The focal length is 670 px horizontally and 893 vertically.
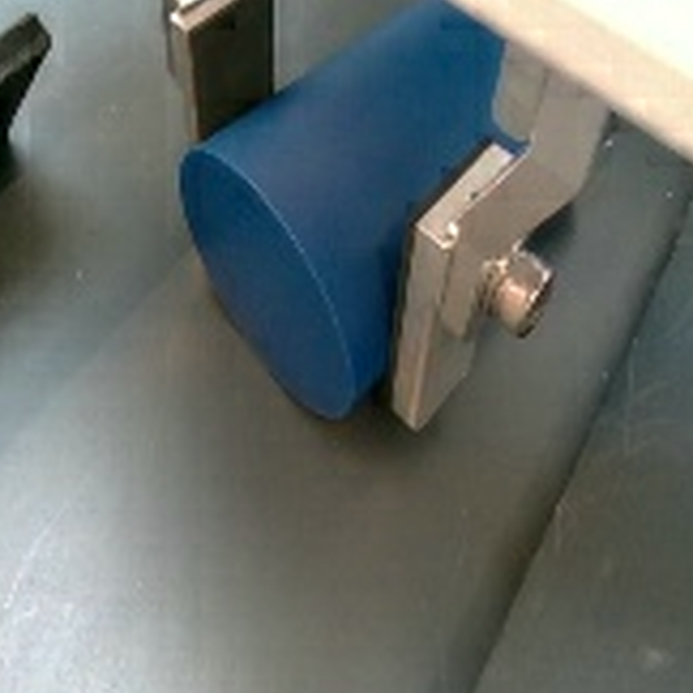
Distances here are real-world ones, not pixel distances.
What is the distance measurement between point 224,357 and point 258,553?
36 mm

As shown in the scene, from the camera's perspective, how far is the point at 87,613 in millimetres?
117

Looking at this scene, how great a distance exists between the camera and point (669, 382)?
0.137 m

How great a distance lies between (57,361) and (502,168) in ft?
0.312

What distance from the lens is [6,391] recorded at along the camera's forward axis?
0.441 feet

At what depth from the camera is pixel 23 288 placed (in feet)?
0.482

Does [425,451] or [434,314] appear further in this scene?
[425,451]

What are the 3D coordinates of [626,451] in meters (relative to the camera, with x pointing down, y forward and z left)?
(0.015, 0.130, -0.053)

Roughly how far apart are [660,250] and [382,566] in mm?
104

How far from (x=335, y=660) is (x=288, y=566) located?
0.016 meters

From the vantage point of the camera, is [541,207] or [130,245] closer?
[541,207]

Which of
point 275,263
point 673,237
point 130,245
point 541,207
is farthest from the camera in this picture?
point 673,237

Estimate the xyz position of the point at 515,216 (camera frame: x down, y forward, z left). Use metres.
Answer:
(-0.015, 0.105, -0.025)

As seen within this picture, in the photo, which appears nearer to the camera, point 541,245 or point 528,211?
point 528,211

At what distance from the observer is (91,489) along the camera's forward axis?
0.128m

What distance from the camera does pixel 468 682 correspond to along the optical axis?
0.122 meters

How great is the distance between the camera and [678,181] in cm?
19.5

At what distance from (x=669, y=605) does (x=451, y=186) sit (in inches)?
2.33

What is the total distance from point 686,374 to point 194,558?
0.328ft

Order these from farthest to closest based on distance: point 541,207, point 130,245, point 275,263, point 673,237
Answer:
point 673,237 → point 130,245 → point 275,263 → point 541,207

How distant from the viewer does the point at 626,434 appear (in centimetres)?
13.3

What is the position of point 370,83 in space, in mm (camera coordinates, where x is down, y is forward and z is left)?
(-40, 138, -4)

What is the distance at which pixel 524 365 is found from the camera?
0.519 ft
